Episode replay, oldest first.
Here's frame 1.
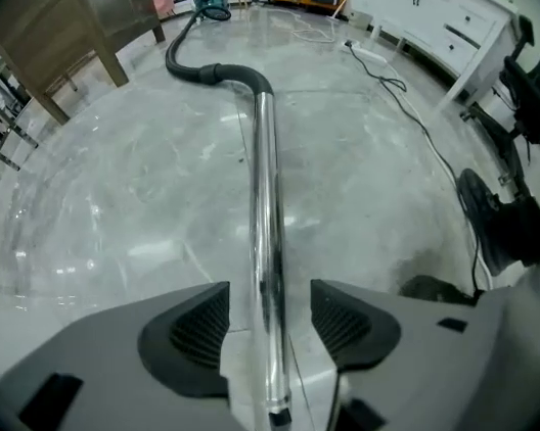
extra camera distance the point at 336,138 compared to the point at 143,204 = 4.9 centimeters
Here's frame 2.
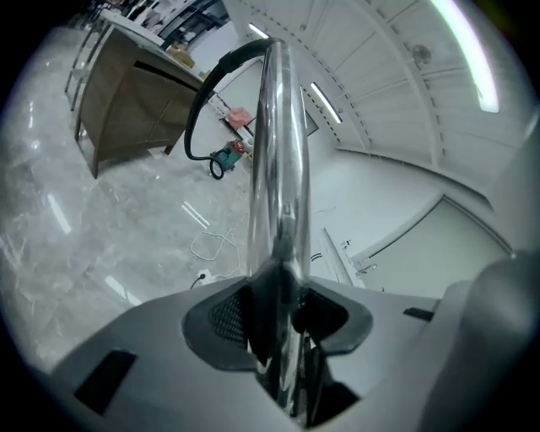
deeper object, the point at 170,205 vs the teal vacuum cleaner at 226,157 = the teal vacuum cleaner at 226,157
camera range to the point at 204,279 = 72.2 centimeters
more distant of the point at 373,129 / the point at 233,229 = the point at 373,129
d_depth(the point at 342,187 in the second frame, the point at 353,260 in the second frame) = 111.8 centimeters
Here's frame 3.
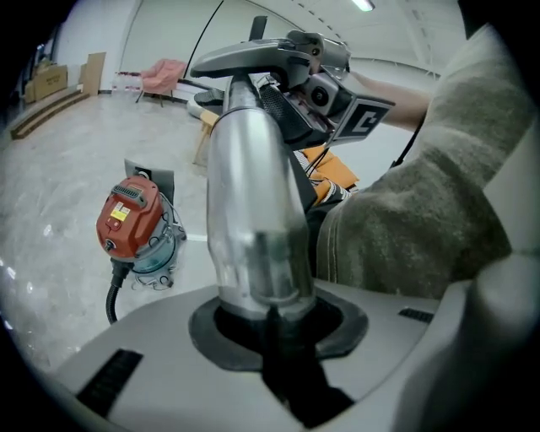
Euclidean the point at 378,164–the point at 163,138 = 244.7 centimeters
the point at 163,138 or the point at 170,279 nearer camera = the point at 170,279
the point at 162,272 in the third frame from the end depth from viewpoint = 16.3 centimeters
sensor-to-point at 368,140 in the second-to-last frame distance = 245.7 centimeters
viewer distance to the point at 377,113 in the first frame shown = 27.6 centimeters
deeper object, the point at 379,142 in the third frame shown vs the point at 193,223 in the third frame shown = the point at 379,142 in the third frame shown
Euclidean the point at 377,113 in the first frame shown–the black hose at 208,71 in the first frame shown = 39.7 centimeters
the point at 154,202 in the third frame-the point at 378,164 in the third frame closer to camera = the point at 154,202 in the third frame
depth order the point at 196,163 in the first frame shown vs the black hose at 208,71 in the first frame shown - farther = the black hose at 208,71 in the first frame shown
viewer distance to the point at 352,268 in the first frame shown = 17.3 centimeters
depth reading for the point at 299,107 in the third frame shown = 10.2 centimeters
